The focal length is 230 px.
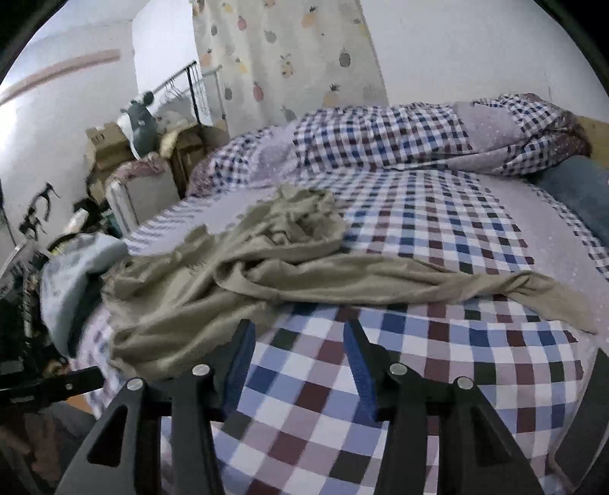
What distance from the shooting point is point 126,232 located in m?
1.218

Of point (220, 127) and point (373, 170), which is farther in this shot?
point (220, 127)

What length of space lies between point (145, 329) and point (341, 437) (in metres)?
0.221

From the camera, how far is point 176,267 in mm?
395

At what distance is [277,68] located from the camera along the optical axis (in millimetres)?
1041

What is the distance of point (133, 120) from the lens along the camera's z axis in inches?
43.94

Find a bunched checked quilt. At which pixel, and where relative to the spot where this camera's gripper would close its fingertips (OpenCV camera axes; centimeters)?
(399, 133), offset (33.4, -47.6, 52.5)

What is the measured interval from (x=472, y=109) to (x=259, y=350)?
0.986 m

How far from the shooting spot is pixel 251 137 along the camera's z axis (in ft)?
3.362

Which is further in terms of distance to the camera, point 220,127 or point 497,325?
point 220,127

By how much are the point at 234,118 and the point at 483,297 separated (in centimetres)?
167.0

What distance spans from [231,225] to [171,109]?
1.587 metres

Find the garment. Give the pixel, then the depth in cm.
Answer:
(244, 274), 27.1 cm

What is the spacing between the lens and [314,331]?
0.227 meters

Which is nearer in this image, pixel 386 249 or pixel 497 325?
pixel 497 325

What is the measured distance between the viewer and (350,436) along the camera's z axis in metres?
0.139

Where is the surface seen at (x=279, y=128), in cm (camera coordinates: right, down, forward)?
(-10.1, -65.0, 99.1)

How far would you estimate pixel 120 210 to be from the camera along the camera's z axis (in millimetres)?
1111

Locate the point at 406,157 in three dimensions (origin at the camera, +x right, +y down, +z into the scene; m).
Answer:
(0.361, -0.361, 0.682)
